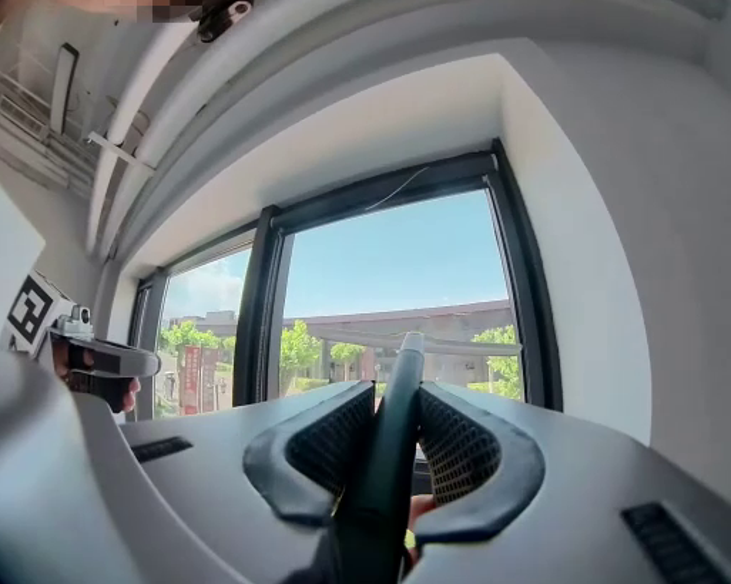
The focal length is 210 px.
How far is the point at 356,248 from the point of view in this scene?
28.66 inches

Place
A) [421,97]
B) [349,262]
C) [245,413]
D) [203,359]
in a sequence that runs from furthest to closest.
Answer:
[203,359], [349,262], [421,97], [245,413]

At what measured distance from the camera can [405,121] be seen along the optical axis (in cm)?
47.6

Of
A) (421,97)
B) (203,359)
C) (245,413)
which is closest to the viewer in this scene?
(245,413)

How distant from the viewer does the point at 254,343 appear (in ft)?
2.45

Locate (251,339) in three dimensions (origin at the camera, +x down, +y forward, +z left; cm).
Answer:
(17.3, 74.2, 41.1)

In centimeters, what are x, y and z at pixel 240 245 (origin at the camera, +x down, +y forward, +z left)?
(-24.6, 112.1, 70.3)

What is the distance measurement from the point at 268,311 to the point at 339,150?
0.61 meters

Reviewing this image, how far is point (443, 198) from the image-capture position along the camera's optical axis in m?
0.62

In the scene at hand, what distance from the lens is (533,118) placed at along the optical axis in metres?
0.24

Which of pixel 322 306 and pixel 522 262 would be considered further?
pixel 322 306

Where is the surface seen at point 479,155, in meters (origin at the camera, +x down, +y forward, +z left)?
(-0.398, 0.499, -0.324)

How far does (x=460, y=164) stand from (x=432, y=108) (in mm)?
175

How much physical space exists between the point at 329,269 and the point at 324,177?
1.098 ft

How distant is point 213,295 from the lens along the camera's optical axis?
3.797ft

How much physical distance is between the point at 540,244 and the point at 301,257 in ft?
2.59

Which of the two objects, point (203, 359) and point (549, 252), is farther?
point (203, 359)

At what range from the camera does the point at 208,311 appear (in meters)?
1.15

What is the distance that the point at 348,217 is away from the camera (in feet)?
2.30

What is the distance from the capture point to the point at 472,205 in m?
0.57

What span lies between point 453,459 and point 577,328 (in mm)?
341

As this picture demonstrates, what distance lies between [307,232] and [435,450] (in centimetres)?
87.6

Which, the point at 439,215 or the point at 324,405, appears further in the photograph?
the point at 439,215
